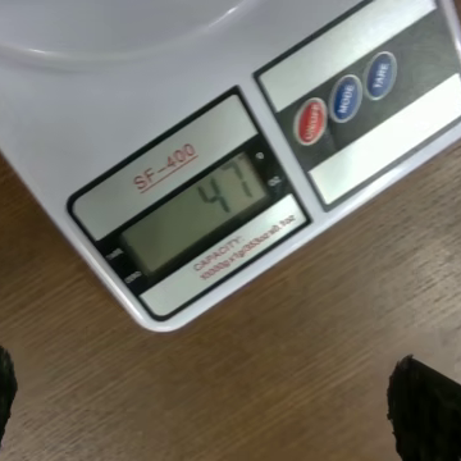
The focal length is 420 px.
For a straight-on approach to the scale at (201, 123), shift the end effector 0 cm left and 4 cm up.
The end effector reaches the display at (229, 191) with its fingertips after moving 1 cm right, 2 cm up and 6 cm forward.
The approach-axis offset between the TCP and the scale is 7 cm.
